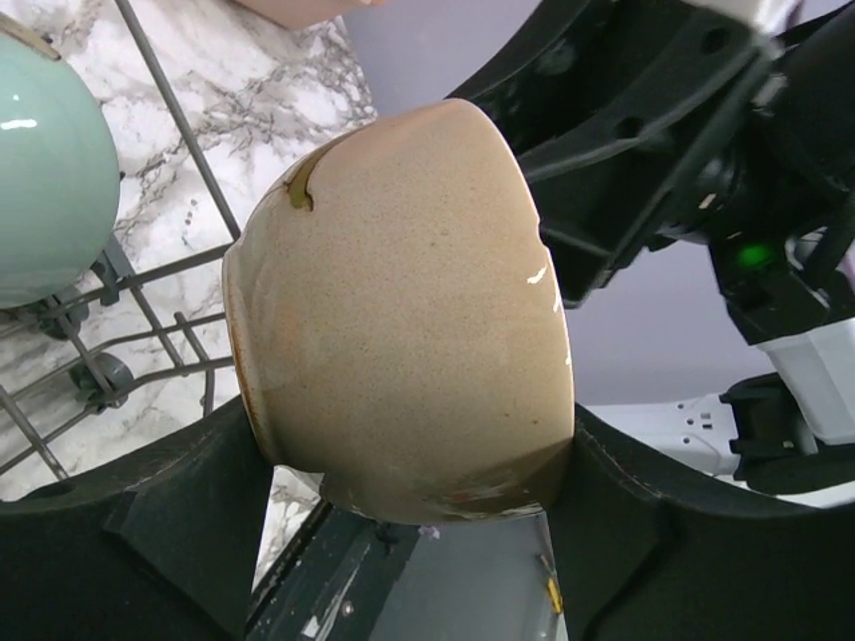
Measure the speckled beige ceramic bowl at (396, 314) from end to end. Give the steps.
True size ≈ 8.9 cm
Edge pixels: (357, 132), (437, 523)
Size in the image = sqrt((437 - 357)^2 + (523 - 132)^2) = 399 px
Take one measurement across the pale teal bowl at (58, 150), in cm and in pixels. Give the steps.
True size ≈ 9.1 cm
Edge pixels: (60, 56), (60, 290)
Size in the image = 290 - 56 = 234 px
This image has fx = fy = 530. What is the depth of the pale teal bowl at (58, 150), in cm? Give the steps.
Distance = focal length * true size / size in the image = 530 * 9.1 / 234 = 20.6 cm
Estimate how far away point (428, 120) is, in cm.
11.3
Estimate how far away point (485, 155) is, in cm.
10.5
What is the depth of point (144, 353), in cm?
35.0
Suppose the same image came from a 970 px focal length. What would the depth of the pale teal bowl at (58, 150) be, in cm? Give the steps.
Distance = focal length * true size / size in the image = 970 * 9.1 / 234 = 37.7 cm
